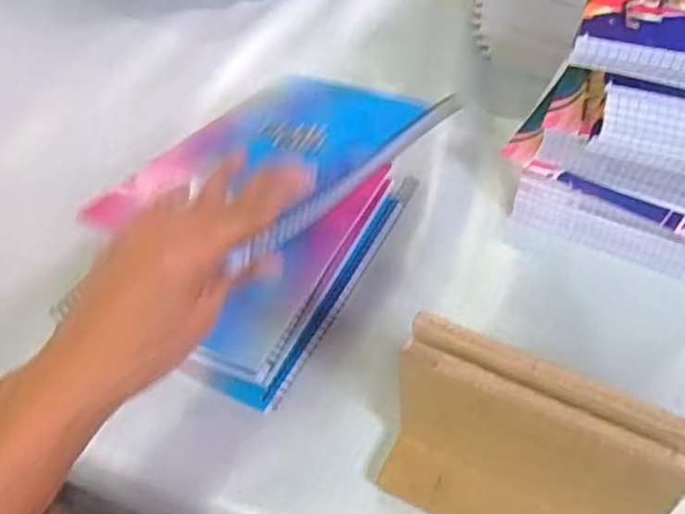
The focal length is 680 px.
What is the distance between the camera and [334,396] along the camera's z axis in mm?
472

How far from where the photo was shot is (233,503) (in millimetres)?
442

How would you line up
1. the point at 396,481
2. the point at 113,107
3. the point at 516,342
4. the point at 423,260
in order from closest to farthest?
the point at 396,481 → the point at 516,342 → the point at 423,260 → the point at 113,107

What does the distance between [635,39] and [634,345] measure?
222 mm

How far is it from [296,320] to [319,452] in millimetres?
90

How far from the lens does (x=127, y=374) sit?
1.120 ft

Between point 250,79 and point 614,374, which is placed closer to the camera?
point 614,374

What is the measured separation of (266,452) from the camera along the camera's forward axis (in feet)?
1.497

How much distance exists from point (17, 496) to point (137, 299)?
0.094 meters

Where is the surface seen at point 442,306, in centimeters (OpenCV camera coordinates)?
(7.6, 3.7, 50.3)

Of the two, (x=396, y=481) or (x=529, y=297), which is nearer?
(x=396, y=481)

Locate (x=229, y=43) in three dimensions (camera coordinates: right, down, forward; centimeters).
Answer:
(-11.5, -22.3, 71.3)

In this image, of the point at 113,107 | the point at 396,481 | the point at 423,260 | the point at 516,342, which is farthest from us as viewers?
the point at 113,107

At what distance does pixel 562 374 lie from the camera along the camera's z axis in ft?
1.143

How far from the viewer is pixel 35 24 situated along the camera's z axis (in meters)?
0.724

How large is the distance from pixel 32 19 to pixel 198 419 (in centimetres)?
49.4

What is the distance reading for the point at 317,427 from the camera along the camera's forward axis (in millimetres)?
460

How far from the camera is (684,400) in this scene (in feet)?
1.459

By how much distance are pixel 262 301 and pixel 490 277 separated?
0.565 feet

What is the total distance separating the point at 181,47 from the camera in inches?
27.97

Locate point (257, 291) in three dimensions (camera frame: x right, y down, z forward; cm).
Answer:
(-5.4, 2.2, 46.9)

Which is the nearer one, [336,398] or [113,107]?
[336,398]

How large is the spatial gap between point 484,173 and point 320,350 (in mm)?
206
